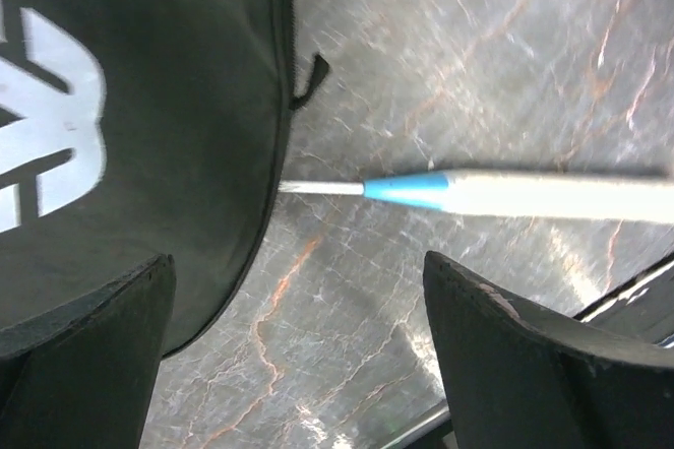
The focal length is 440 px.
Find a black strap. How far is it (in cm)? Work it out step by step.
Location: (319, 65)
Opposite edges: (298, 108), (324, 59)
Size in pixels = sqrt((324 - 298)^2 + (108 - 59)^2) = 55 px
Real size: about 3.0 cm
Depth = focal length * real size / size in pixels = 440 * 3.0 / 55 = 24.0 cm
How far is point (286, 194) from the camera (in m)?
0.26
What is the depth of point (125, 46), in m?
0.18
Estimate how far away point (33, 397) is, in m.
0.07
